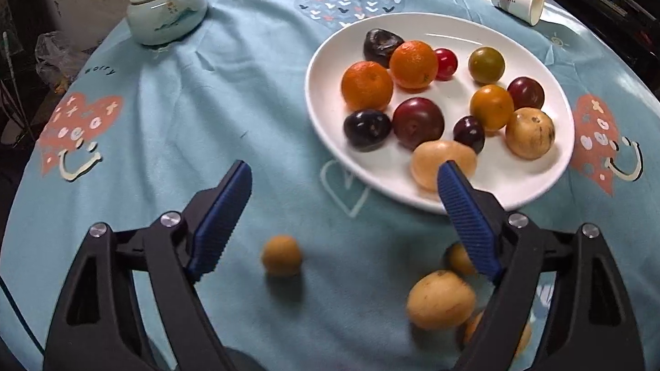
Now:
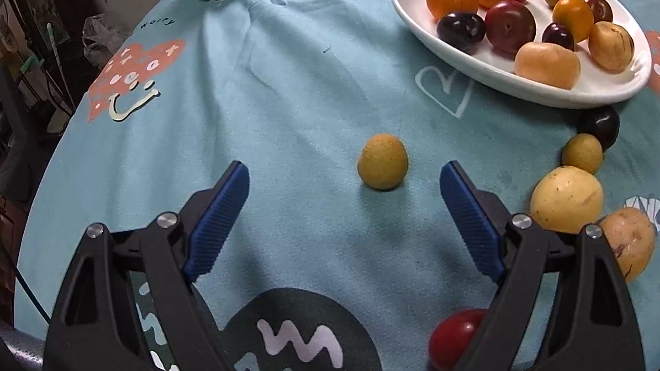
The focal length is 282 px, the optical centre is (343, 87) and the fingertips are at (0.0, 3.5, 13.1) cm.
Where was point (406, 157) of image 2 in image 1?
[300, 254]
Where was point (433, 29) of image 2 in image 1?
[340, 124]
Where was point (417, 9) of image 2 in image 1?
[332, 93]
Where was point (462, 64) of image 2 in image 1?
[356, 174]
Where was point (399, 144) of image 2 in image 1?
[294, 244]
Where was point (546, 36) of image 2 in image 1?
[455, 132]
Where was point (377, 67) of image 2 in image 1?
[287, 158]
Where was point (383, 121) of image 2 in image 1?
[288, 215]
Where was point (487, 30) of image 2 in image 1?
[393, 127]
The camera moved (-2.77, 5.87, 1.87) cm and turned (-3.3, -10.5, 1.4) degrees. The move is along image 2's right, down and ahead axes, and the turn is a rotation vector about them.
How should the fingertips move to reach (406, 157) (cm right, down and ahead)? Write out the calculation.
In image 1: (300, 254)
Lens distortion: too large to triangulate
Estimated depth ≈ 13.5 cm
Right of the camera ≈ 3.2 cm
Down from the camera ≈ 3.5 cm
Offset = (right, down, depth) - fingertips = (3.2, 3.5, 13.5) - (0.0, 3.5, 13.1) = (3.2, 0.0, 0.4) cm
Is that point where the fingertips would close? maybe
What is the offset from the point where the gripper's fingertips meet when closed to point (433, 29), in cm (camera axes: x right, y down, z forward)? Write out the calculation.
In image 1: (340, 124)
Lens distortion: small
Without the rotation = (340, 124) rotated by (3.3, 10.5, -1.4) degrees = (393, 107)
Parallax in y = 107 - 29 = 78 px
Pixels from centre = 107 - 87 = 20 px
Depth = (focal length · move down - pixels from centre · move ahead) / parallax = (282 · 5.87 - 20 · 1.87) / 78 = (1655.34 - 37.4) / 78 = 1617.94 / 78 = 20.7 cm
Right of the camera ≈ 7.0 cm
Down from the camera ≈ -4.5 cm
Offset = (right, down, depth) - fingertips = (7.0, -4.5, 20.7) - (0.0, 3.5, 13.1) = (7.0, -8.0, 7.6) cm
Is that point where the fingertips would close? no
